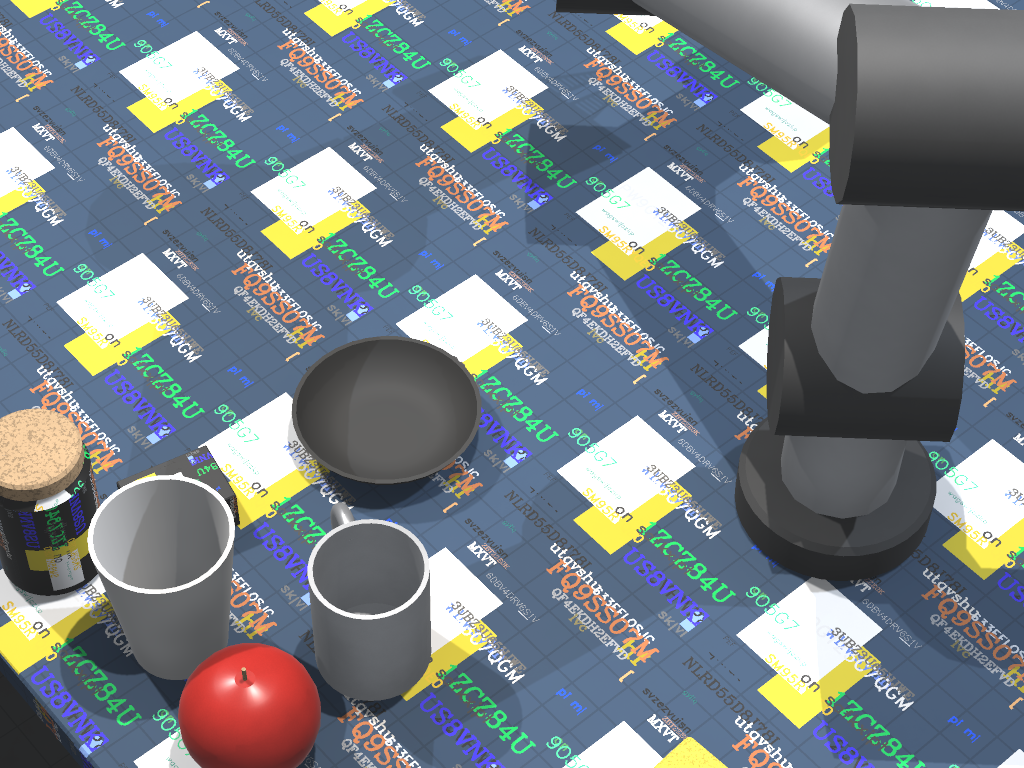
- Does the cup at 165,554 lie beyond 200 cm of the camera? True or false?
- False
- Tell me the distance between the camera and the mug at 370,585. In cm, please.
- Roughly 136 cm
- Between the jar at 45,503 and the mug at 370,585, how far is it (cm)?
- Roughly 20 cm
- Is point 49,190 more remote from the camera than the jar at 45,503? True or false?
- True
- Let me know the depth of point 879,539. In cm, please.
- Roughly 138 cm
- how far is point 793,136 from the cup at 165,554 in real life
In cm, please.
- Roughly 60 cm
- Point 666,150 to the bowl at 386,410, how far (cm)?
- Roughly 32 cm
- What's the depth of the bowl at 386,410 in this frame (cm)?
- Roughly 148 cm
